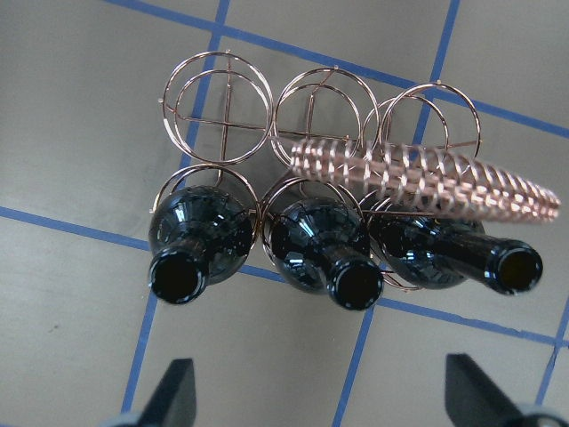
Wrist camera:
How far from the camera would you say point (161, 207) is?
11.1 in.
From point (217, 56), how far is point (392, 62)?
7.4 in.
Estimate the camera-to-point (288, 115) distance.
17.5 in.
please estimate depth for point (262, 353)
18.5 in.
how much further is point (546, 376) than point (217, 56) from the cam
2.9 in.
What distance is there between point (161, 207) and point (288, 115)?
8.3 in.
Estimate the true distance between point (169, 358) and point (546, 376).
17.8 in.
